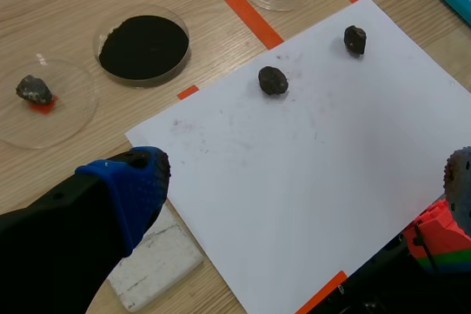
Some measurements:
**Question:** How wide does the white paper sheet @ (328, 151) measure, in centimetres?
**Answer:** 21.2 centimetres wide.

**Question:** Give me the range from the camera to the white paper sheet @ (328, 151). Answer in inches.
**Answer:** Its depth is about 12.2 inches.

